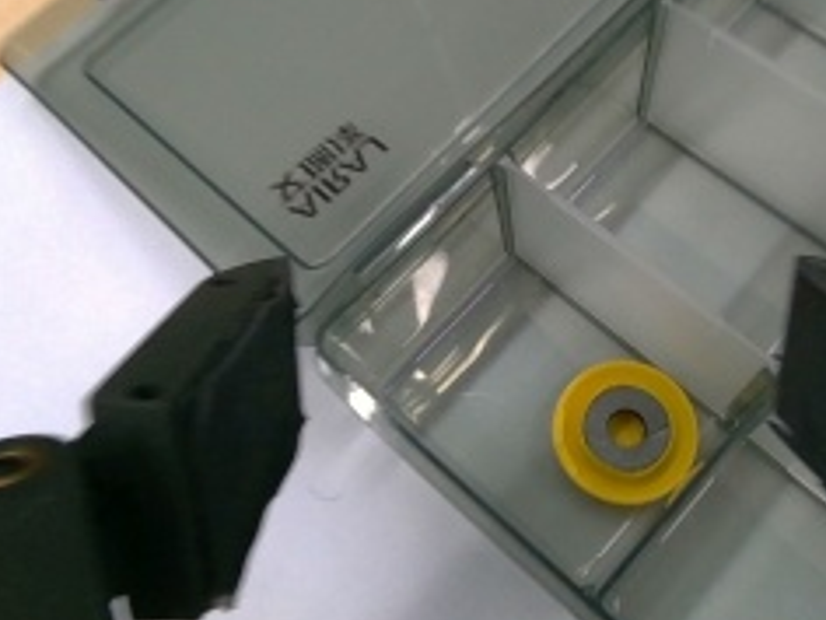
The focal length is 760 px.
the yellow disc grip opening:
0.03 meters.
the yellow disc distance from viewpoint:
0.15 meters.
